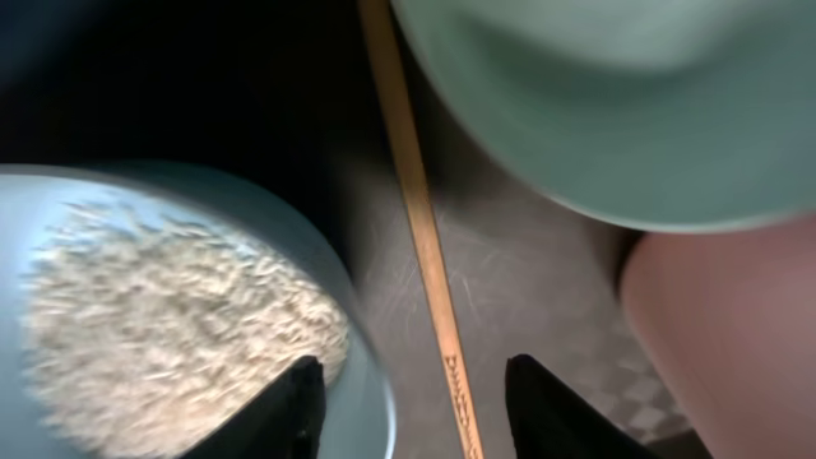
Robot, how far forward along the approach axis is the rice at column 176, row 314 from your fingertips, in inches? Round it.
~1 in.
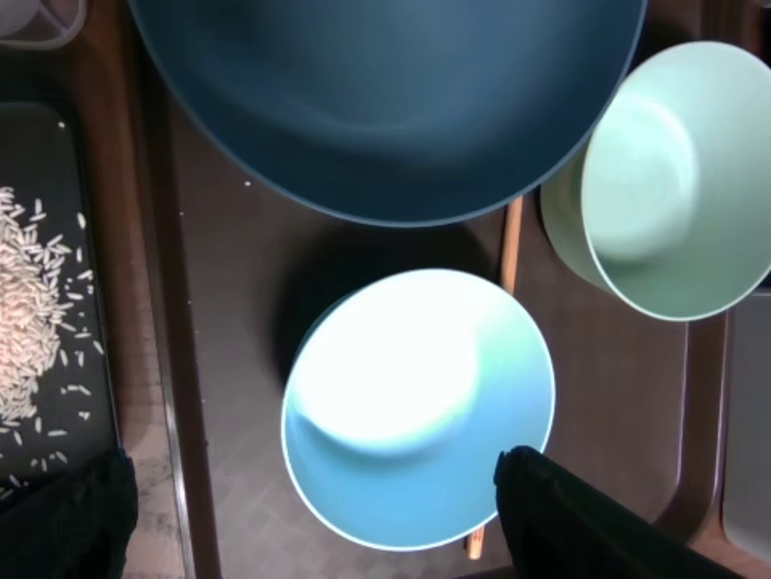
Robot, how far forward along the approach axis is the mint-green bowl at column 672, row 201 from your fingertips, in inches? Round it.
~8 in.
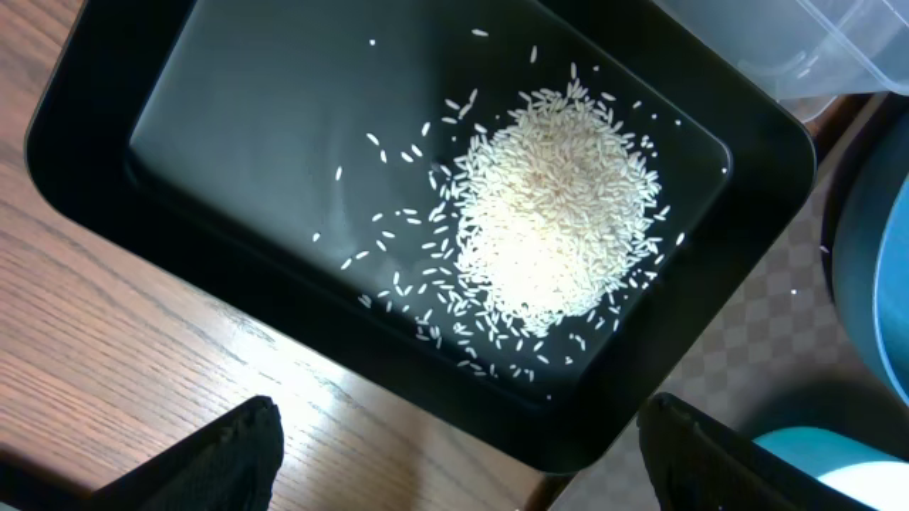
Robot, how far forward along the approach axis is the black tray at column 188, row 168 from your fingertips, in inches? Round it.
~5 in.
